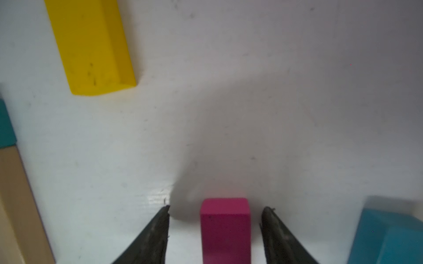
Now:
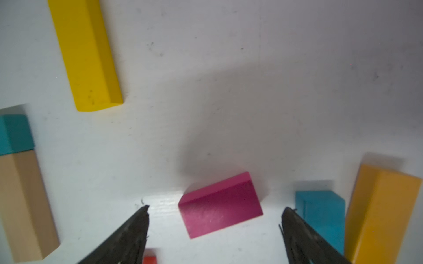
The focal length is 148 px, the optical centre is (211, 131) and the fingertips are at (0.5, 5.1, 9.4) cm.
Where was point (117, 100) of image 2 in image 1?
[128, 80]
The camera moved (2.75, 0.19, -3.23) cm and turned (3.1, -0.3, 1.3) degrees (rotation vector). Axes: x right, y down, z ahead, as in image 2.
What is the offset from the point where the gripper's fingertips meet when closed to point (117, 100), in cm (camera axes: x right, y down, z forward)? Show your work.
Same point in image 1: (128, 80)
Lens distortion: small
Corrected for the turn = (128, 80) rotated by (-3.1, 0.3, -1.3) degrees = (129, 91)
Shift in x = 129 - 117 = 12 px
Pixels from centre = 129 - 211 = -82 px
Depth = (focal length * move right - pixels from centre * move ahead) / shift = (148 * 2.75 - (-82) * (-3.23)) / 12 = (407 - 264.86) / 12 = 142.14 / 12 = 11.8 cm
Right of the camera ~ -7.5 cm
Down from the camera ~ -2.3 cm
From the fingertips = (right, down, depth) - fingertips = (-7.5, -2.3, 11.8) - (0.5, 5.1, 9.4) = (-8.0, -7.4, 2.4) cm
Is that point where the fingertips would close? no
